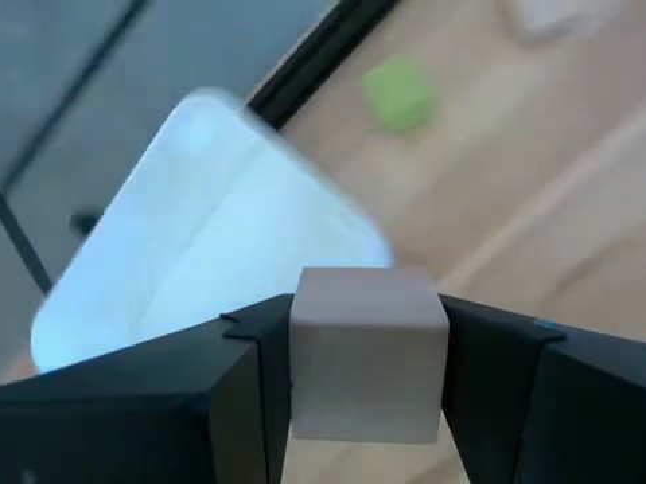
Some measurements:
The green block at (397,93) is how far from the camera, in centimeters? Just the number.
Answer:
24.3
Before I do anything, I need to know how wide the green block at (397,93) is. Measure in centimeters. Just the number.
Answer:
3.4
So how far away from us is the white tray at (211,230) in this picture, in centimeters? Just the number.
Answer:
31.4
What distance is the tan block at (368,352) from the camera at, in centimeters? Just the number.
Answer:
9.2
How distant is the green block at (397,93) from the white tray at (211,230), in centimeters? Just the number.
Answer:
15.9
